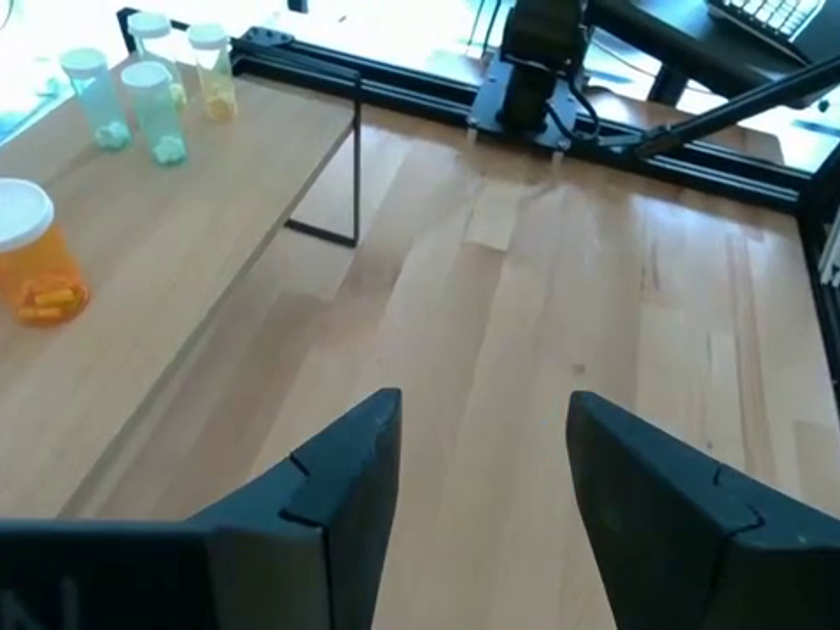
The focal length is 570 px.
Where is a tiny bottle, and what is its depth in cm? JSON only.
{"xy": [83, 62], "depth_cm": 33.9}
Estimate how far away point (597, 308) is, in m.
0.555
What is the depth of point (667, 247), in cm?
62.3
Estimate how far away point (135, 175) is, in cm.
38.7
